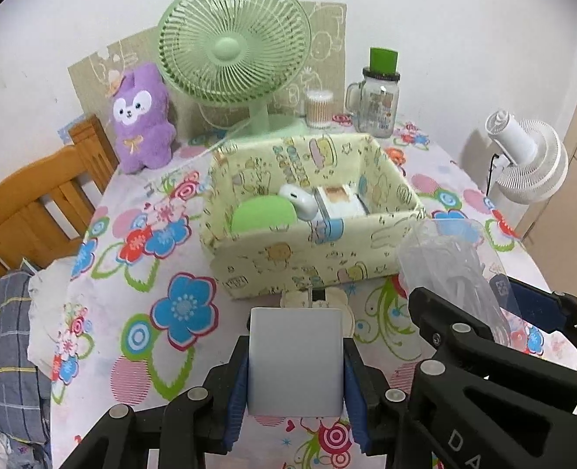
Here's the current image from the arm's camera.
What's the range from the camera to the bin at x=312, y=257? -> 23.1 centimetres
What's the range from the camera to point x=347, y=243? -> 22.4 centimetres
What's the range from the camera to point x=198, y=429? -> 5.7 centimetres
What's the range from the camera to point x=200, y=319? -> 26.6 centimetres
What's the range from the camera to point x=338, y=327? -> 10.1 centimetres
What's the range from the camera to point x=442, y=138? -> 69.1 centimetres
